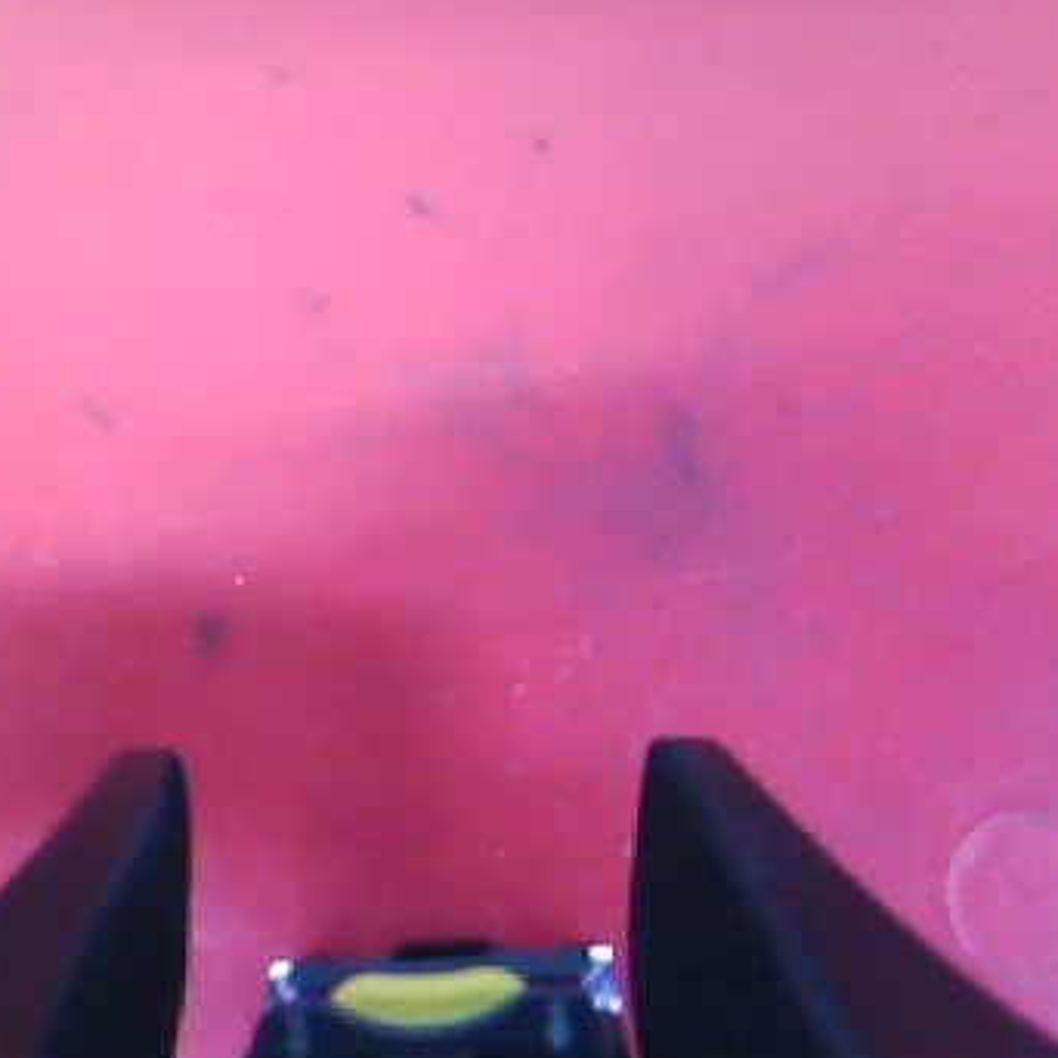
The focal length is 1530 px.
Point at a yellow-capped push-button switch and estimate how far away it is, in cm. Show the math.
Location: (403, 1000)
Opposite edges: (332, 1004), (521, 994)
Span in pixels = √((521 - 332)² + (1004 - 994)²) = 189 px
Real span ≈ 1.6 cm
Depth = focal length × real span / span in pixels = 1530 × 1.6 / 189 = 13.0 cm
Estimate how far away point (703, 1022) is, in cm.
10.1
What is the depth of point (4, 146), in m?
0.174
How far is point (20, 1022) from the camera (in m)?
0.077
